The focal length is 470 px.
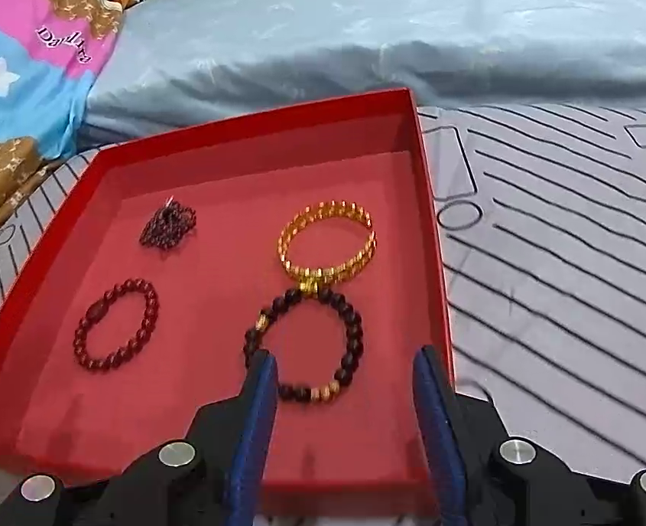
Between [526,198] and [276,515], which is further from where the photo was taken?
[526,198]

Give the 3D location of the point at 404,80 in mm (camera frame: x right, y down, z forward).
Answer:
(71, -160, 392)

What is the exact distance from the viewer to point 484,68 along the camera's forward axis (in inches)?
14.24

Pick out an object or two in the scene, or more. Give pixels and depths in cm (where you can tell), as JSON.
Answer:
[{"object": "light blue quilt", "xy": [495, 8], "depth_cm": 40.0}, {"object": "dark bracelet", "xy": [354, 338]}]

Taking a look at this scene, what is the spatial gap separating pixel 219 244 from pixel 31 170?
12.33 inches

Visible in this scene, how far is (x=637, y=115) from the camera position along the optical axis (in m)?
0.293

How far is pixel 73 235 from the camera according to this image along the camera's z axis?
0.976 feet

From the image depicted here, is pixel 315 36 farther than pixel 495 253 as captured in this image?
Yes

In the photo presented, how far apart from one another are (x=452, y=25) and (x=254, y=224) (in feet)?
0.873

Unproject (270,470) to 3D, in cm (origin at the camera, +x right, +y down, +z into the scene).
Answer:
(-2.3, 8.8, 18.7)

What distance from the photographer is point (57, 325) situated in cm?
27.3

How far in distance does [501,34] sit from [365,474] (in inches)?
14.26

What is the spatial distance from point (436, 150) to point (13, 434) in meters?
0.325

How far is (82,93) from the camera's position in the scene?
18.99 inches

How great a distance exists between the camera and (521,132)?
0.998ft

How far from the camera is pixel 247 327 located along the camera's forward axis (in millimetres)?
244

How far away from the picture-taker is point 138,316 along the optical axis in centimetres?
26.9

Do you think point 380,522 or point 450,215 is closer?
point 380,522
